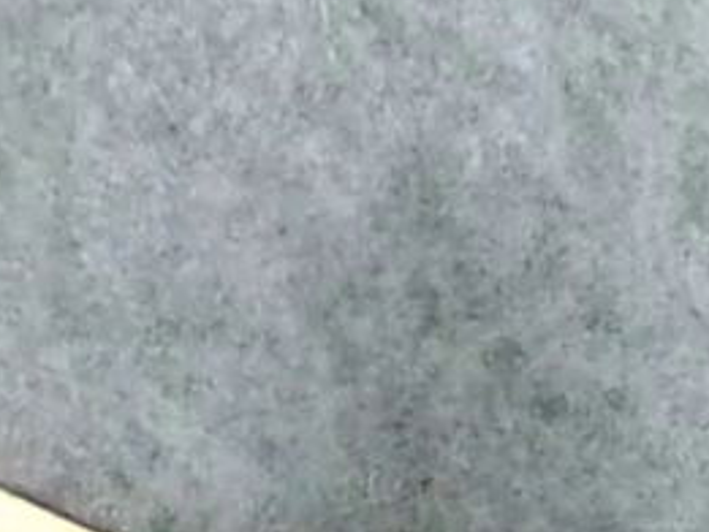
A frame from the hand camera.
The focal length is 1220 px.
The depth of the spot at pixel (x=362, y=58) exceeds that of the spot at pixel (x=20, y=432) by 3.0 centimeters.
Seen from the camera, the spot at pixel (x=569, y=517) lies at a depth of 17.0 centimeters.
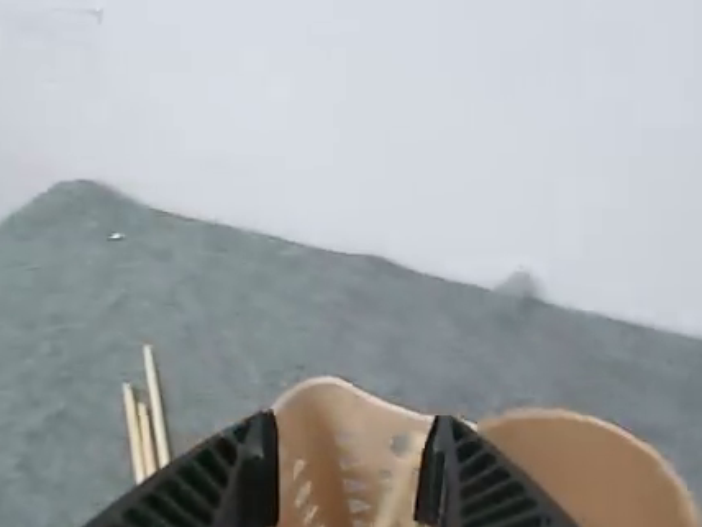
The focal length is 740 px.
The depth of the spot at pixel (x=9, y=27) exceeds that of the spot at pixel (x=647, y=358) by 17.7 centimeters.
Seen from the camera, the spot at pixel (x=461, y=142) lies at a depth of 49.6 centimeters.
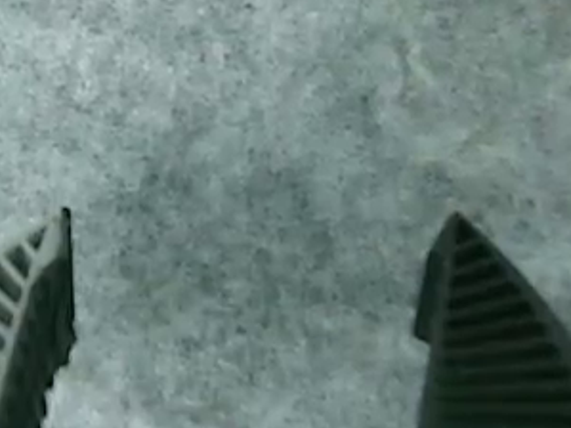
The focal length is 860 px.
Seen from the camera, the spot at pixel (x=268, y=425) lies at a depth of 15.2 centimeters.
